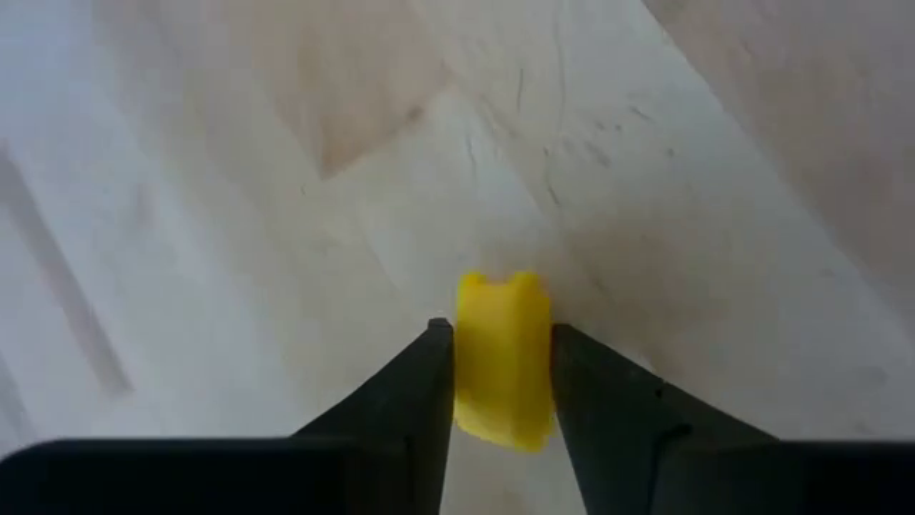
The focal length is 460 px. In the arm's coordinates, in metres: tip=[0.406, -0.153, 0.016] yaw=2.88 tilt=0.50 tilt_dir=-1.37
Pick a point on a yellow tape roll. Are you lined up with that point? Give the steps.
Yellow tape roll: at (502, 355)
Spot straight below the gripper: (504, 343)
Gap right in the image ≈ 0.001 m
Gap up in the image ≈ -0.002 m
Image right, in the arm's axes = (cos(yaw), sin(yaw)) = (cos(2.88), sin(2.88)) = (-0.966, 0.259)
Image up, in the arm's axes = (-sin(yaw), cos(yaw)) = (-0.259, -0.966)
Move = gap right * image right + gap up * image up = 0.001 * (-0.966, 0.259) + (-0.002) * (-0.259, -0.966) = (0.000, 0.002) m
Target = tip + move = (0.406, -0.153) + (0.000, 0.002) = (0.406, -0.151) m
Distance to move = sqrt(0.000^2 + 0.002^2) = 0.002 m
Lined up (within 0.02 m)? 0.002 < 0.02, so yes
